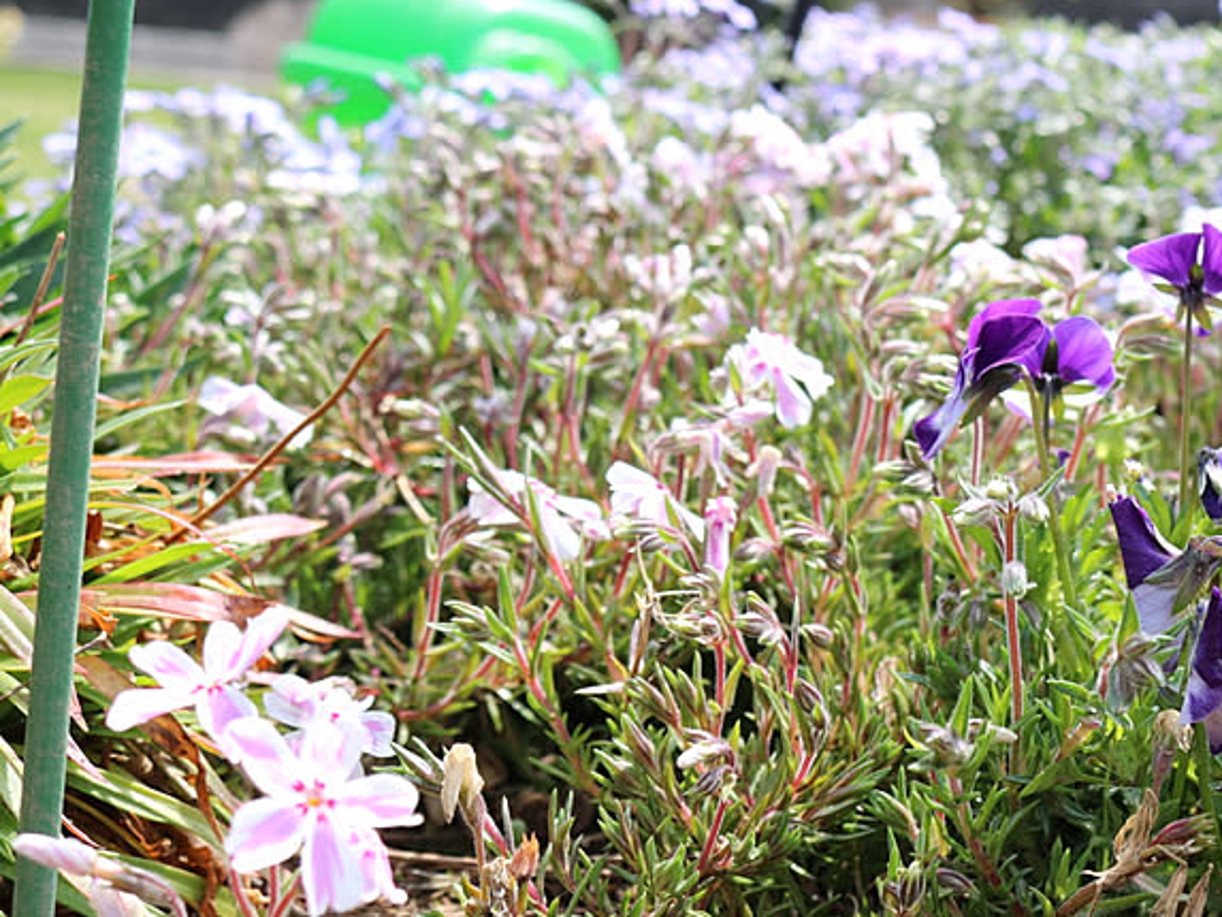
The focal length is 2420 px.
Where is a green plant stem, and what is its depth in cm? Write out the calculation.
Position in the image: (1056, 527)
Endpoints: (1035, 391), (1073, 664)
Span in the image = √((1073 - 1035)² + (664 - 391)²) = 276 px
Actual span ≈ 5.4 cm
Depth = focal length · actual span / span in the image = 2420 · 5.4 / 276 = 47.3 cm
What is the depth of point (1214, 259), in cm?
46.6
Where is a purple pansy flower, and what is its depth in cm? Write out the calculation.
Position in the image: (1016, 359)
Endpoints: (915, 423), (1097, 325)
Span in the image = √((1097 - 915)² + (423 - 325)²) = 207 px
Actual span ≈ 3.8 cm
Depth = focal length · actual span / span in the image = 2420 · 3.8 / 207 = 44.4 cm
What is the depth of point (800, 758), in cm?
48.1
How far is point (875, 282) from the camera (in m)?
0.559
